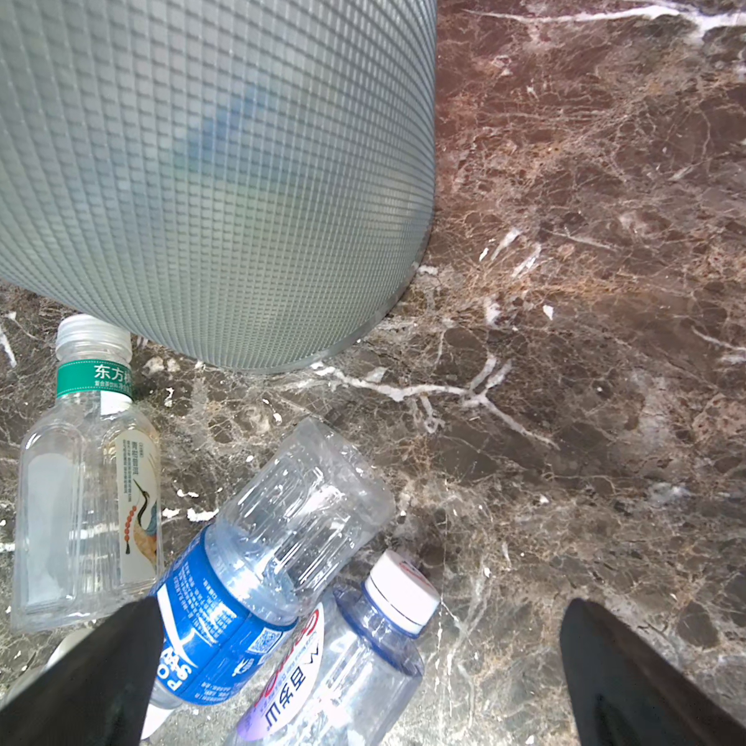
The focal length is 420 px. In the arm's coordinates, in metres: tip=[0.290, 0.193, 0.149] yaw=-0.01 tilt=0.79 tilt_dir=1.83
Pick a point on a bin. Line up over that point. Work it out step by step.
Bin: at (153, 162)
Spot straight below the gripper: (411, 571)
Offset right in the picture ~ -0.045 m
Offset up in the picture ~ 0.104 m
Picture right, in the arm's axes = (cos(yaw), sin(yaw)) = (cos(-0.01), sin(-0.01)) = (1.000, -0.010)
Picture up, in the arm's axes = (-sin(yaw), cos(yaw)) = (0.010, 1.000)
Move = offset right * picture right + offset up * picture up = -0.045 * (1.000, -0.010) + 0.104 * (0.010, 1.000) = (-0.044, 0.104) m
Goal = tip + move = (0.290, 0.193) + (-0.044, 0.104) = (0.246, 0.297) m
Distance to move = sqrt((-0.044)**2 + 0.104**2) = 0.113 m
Lined up already (within 0.02 m)? 0.113 >= 0.02, so no
